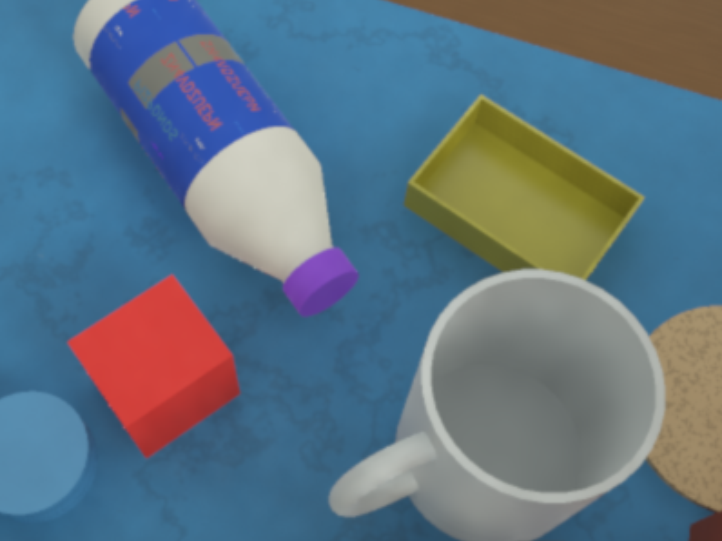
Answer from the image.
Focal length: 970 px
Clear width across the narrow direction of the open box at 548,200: 0.056 metres
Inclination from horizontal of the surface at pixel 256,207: 34°
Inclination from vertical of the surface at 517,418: 90°
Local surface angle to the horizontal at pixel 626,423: 90°
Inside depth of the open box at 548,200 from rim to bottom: 0.020 metres
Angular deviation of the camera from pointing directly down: 24°
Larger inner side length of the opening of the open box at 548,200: 0.085 metres
